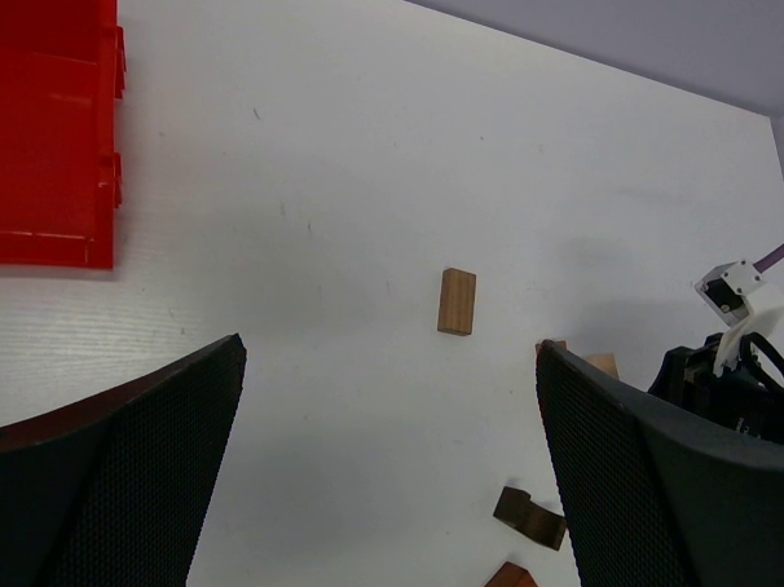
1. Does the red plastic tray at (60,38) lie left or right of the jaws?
left
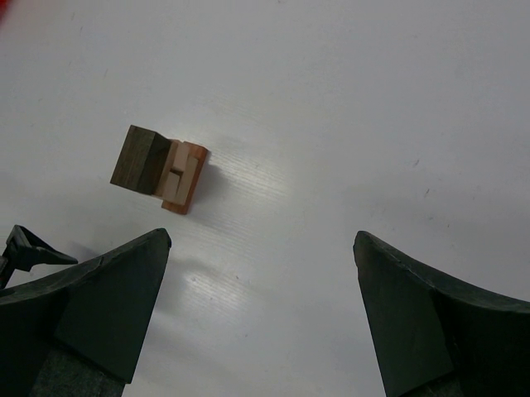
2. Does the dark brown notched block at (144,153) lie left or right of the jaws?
left
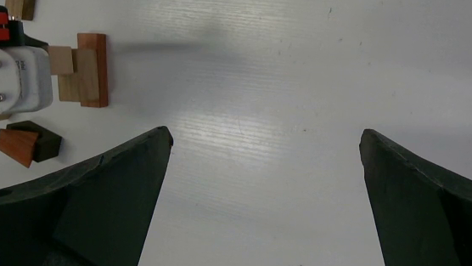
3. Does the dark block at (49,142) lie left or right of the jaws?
left
